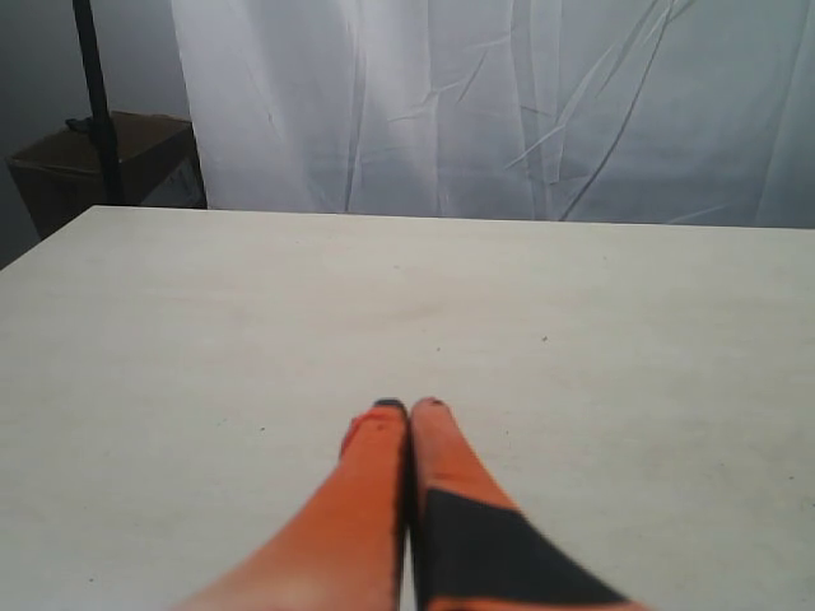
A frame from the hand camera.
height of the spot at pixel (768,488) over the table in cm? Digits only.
0.0

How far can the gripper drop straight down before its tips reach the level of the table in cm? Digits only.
19.6

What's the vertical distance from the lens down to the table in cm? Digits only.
28.2

